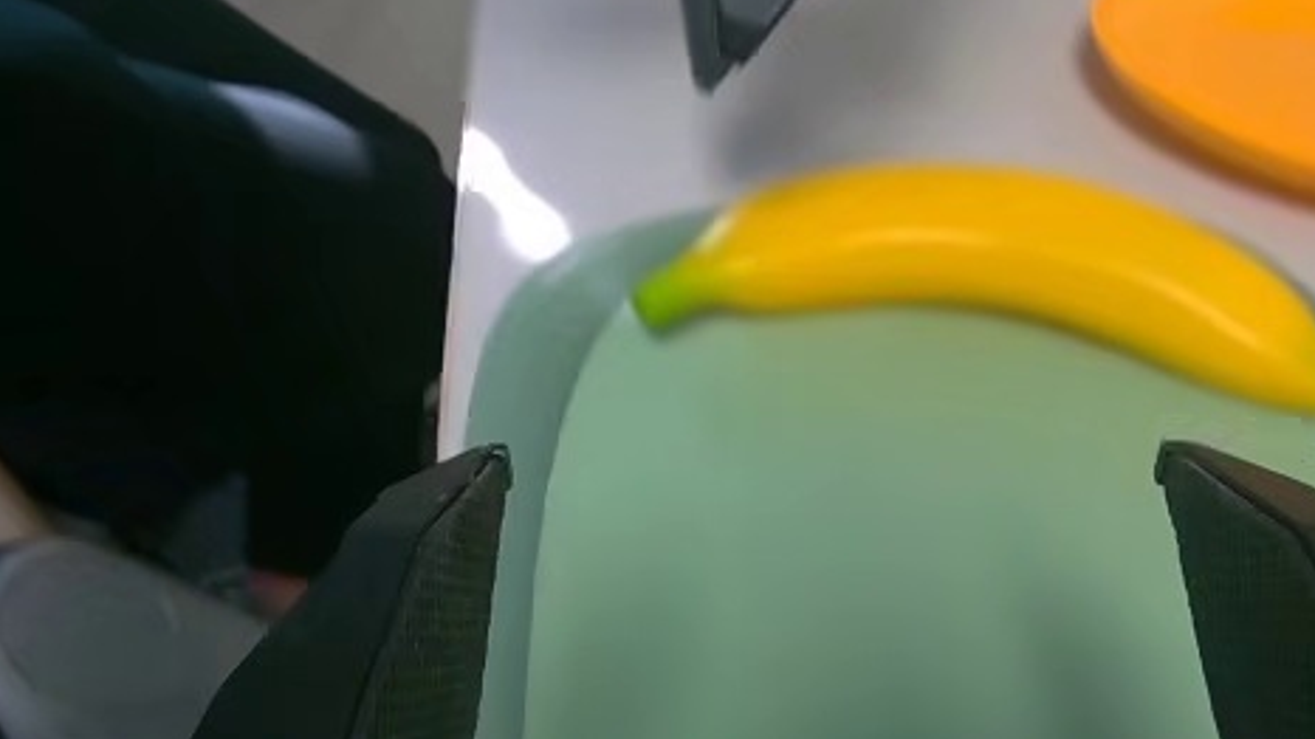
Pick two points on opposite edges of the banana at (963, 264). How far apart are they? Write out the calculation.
Real size ~ 14.4 cm
Endpoints: (703, 231), (1310, 310)
Apparent size = sqrt((1310 - 703)**2 + (310 - 231)**2) = 612 px
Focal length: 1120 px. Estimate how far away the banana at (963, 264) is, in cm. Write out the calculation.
Distance from the camera = focal length * real size / apparent size = 1120 * 14.4 / 612 = 26.4 cm
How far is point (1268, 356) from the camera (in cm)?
24.7
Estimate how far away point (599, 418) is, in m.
0.252
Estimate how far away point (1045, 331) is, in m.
0.274
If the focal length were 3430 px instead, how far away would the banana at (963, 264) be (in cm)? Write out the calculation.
Distance from the camera = focal length * real size / apparent size = 3430 * 14.4 / 612 = 80.7 cm
